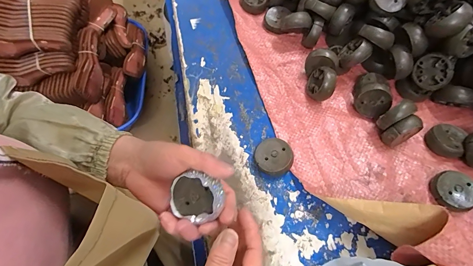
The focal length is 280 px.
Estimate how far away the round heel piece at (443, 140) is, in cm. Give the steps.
Edge pixels: (424, 135), (467, 135)
True span ≈ 6.2 cm
Apparent span = 467 − 424 = 43 px
Distance from the camera = focal length × true span / apparent span = 280 × 6.2 / 43 = 40.4 cm
